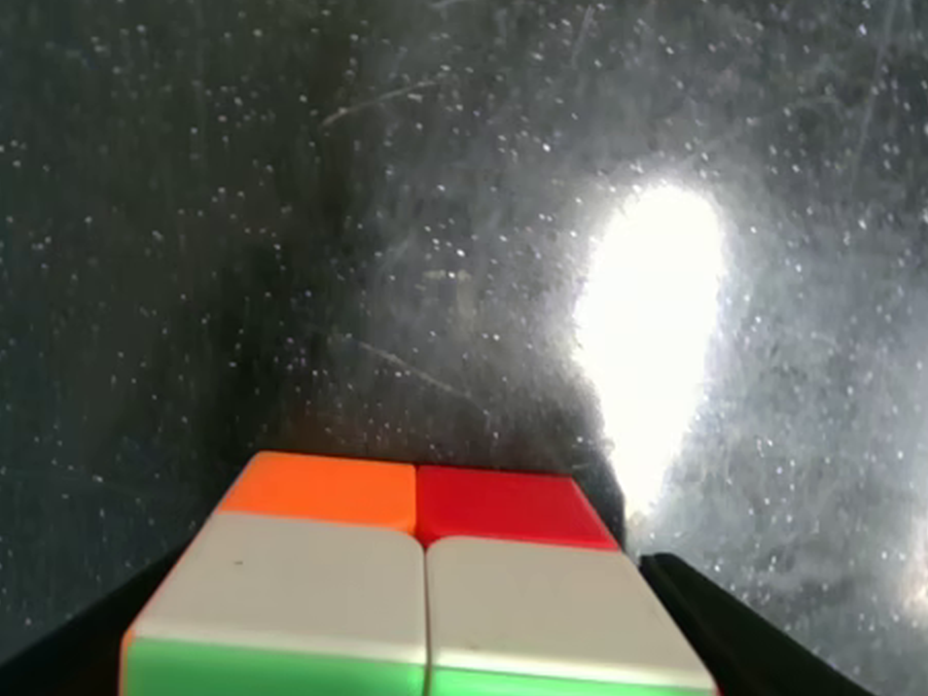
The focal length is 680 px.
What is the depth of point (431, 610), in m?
0.07
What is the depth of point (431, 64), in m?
0.10
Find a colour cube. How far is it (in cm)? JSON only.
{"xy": [387, 587], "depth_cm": 7.3}
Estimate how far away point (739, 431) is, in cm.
11.2
